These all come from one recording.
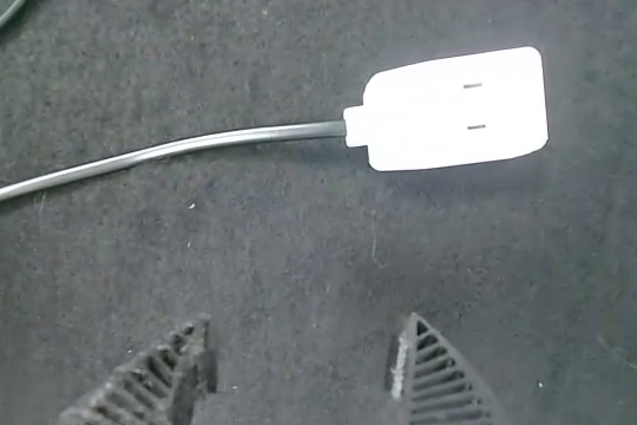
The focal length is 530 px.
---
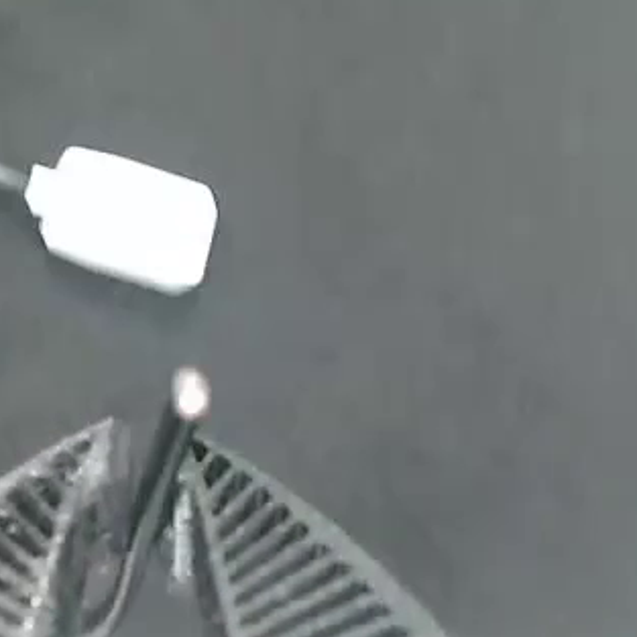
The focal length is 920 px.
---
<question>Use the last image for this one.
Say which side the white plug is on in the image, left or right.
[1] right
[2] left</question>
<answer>2</answer>
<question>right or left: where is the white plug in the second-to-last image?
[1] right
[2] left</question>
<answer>1</answer>
